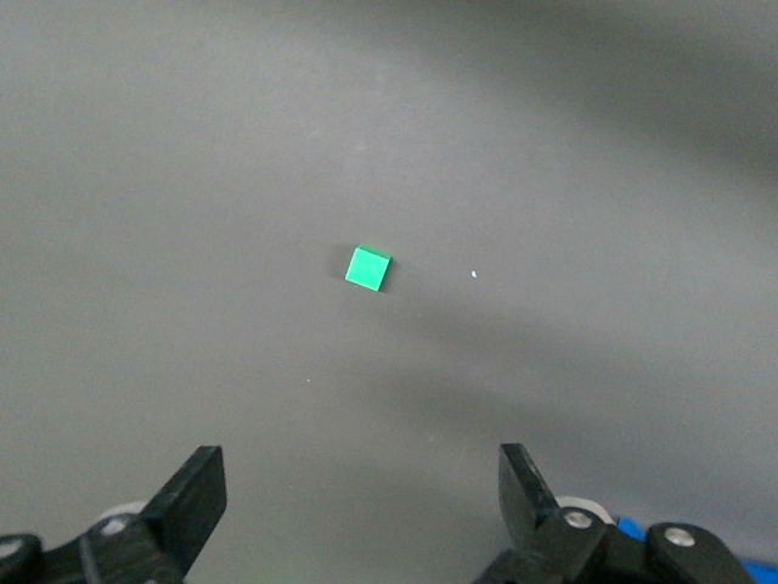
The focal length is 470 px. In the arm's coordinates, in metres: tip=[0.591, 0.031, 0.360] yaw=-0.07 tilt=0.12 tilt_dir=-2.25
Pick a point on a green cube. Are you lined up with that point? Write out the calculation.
Green cube: at (368, 267)
Going straight down, the gripper lands at: (405, 292)
Error right in the picture ~ -0.037 m
Error up in the picture ~ 0.031 m
Picture right, in the arm's axes = (cos(yaw), sin(yaw)) = (cos(-0.07), sin(-0.07)) = (0.998, -0.070)
Picture up, in the arm's axes = (-sin(yaw), cos(yaw)) = (0.070, 0.998)
Move = error right * picture right + error up * picture up = -0.037 * (0.998, -0.070) + 0.031 * (0.070, 0.998) = (-0.035, 0.034) m
Target = tip + move = (0.591, 0.031) + (-0.035, 0.034) = (0.556, 0.065) m
Length of the move = sqrt((-0.035)**2 + 0.034**2) = 0.049 m
Lined up (within 0.02 m)? 0.049 >= 0.02, so no
